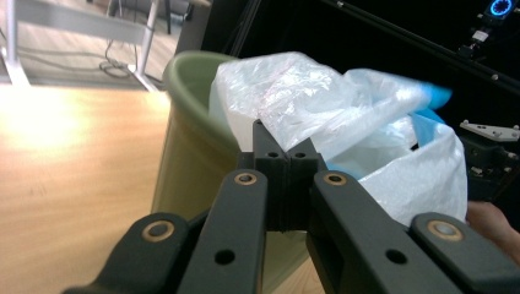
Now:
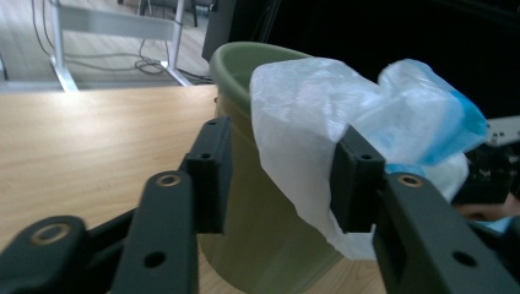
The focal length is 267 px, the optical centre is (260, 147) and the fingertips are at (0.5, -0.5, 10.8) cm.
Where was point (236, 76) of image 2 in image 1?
[190, 87]
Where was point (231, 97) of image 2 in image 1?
[183, 108]
